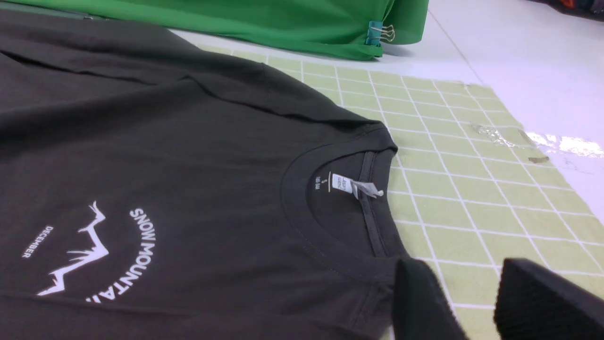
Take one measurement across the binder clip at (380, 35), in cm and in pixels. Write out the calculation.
Real span ≈ 3.3 cm
Opposite edges: (379, 45), (382, 22)
Span in the image = sqrt((382 - 379)^2 + (45 - 22)^2) = 23 px
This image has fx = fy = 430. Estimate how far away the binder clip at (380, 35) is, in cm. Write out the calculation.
Distance from the camera = focal length * real span / span in the image = 430 * 3.3 / 23 = 61.7 cm
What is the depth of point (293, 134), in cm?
41.3
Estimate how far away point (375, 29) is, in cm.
62.8
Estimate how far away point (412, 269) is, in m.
0.10
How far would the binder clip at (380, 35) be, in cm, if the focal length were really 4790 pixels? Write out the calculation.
Distance from the camera = focal length * real span / span in the image = 4790 * 3.3 / 23 = 687.3 cm
